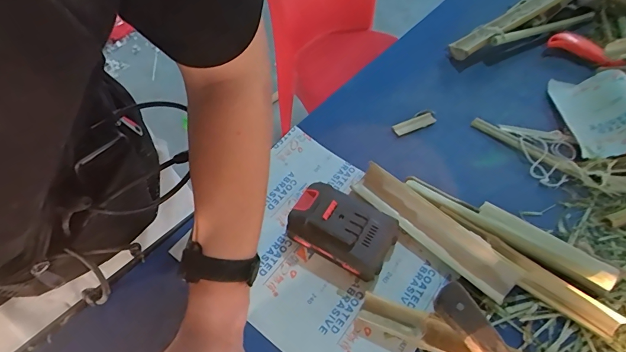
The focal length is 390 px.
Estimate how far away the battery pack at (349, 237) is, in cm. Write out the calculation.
Endpoints: (294, 205), (386, 256)
True size ~ 12.0 cm
Size in pixels = sqrt((386 - 294)**2 + (256 - 205)**2) = 105 px
Depth = focal length * true size / size in pixels = 390 * 12.0 / 105 = 44.6 cm
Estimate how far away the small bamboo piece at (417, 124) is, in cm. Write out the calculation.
Endpoints: (393, 131), (434, 117)
True size ~ 6.0 cm
Size in pixels = sqrt((434 - 393)**2 + (131 - 117)**2) = 43 px
Depth = focal length * true size / size in pixels = 390 * 6.0 / 43 = 54.4 cm
